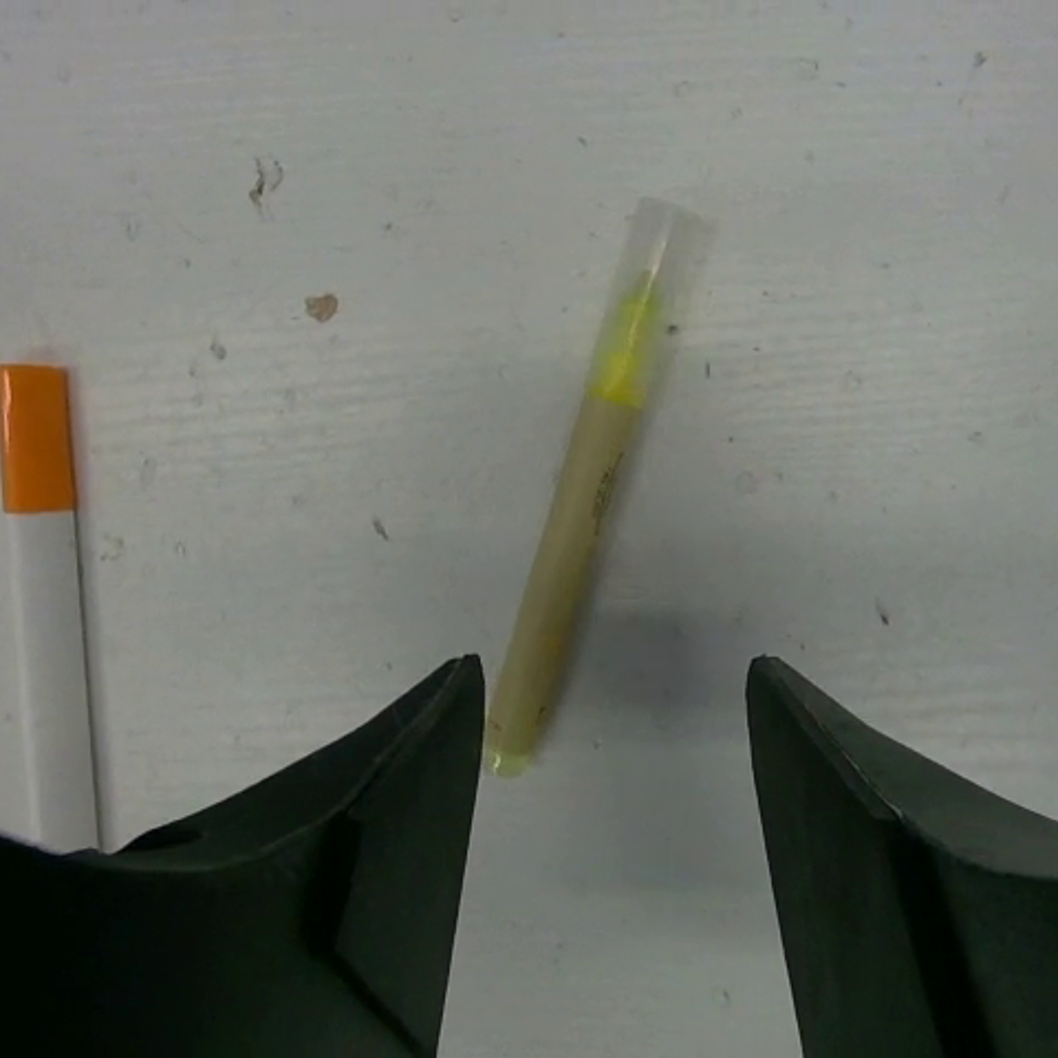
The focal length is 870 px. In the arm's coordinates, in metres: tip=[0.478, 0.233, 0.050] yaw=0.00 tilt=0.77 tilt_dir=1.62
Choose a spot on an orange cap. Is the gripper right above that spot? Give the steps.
Orange cap: at (36, 441)
Where the gripper would land: (624, 611)
Gap right in the image ≈ -0.120 m
Gap up in the image ≈ 0.036 m
Image right, in the arm's axes = (cos(yaw), sin(yaw)) = (cos(0.00), sin(0.00)) = (1.000, 0.000)
Image up, in the arm's axes = (-sin(yaw), cos(yaw)) = (0.000, 1.000)
Move = gap right * image right + gap up * image up = -0.120 * (1.000, 0.000) + 0.036 * (0.000, 1.000) = (-0.120, 0.036) m
New position = tip + move = (0.478, 0.233) + (-0.120, 0.036) = (0.358, 0.269) m
Length of the move = sqrt((-0.120)^2 + 0.036^2) = 0.125 m
Lined up (within 0.02 m)? 0.125 >= 0.02, so no
